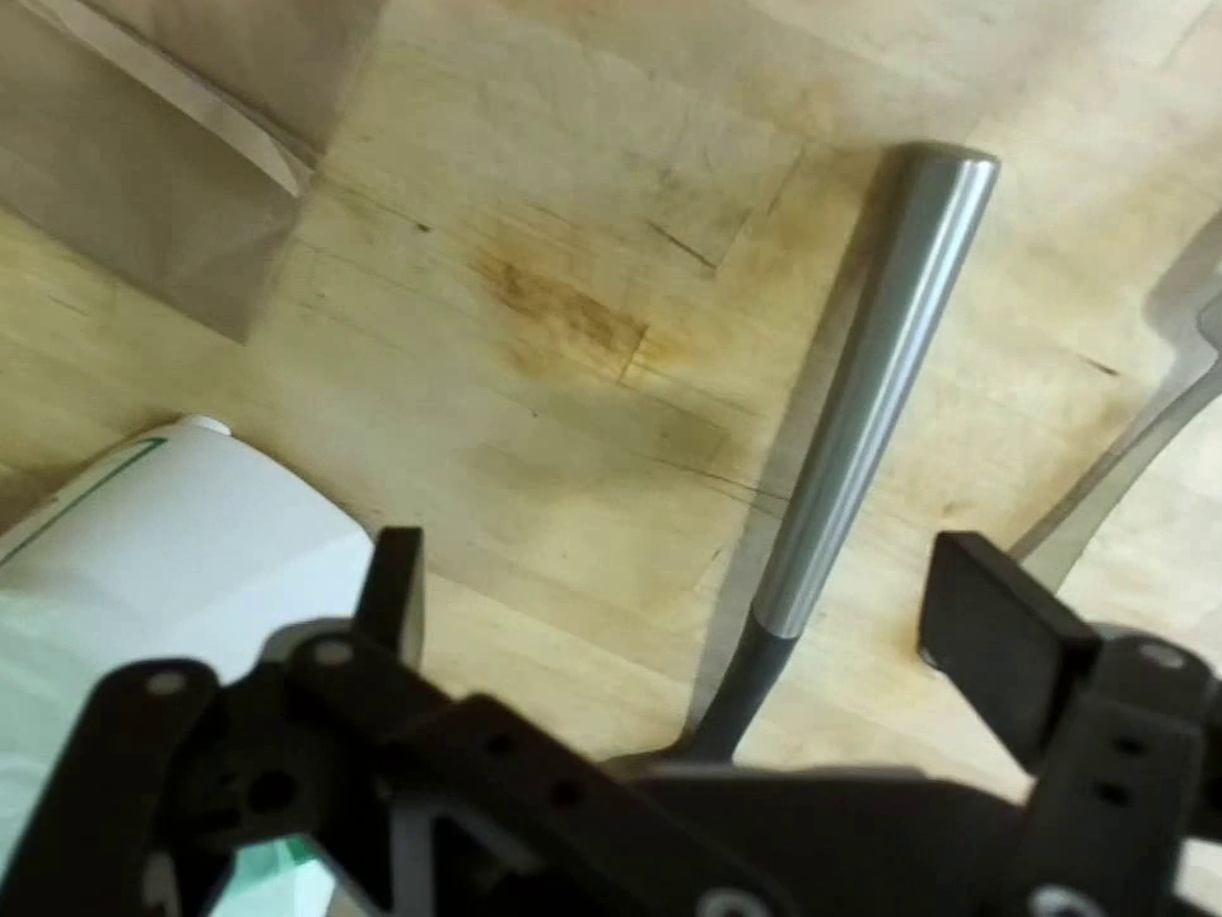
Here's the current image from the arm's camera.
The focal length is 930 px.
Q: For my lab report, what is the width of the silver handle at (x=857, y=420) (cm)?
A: 2.0 centimetres
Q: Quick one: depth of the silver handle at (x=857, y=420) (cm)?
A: 27.0 centimetres
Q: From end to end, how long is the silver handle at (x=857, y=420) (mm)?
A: 160 millimetres
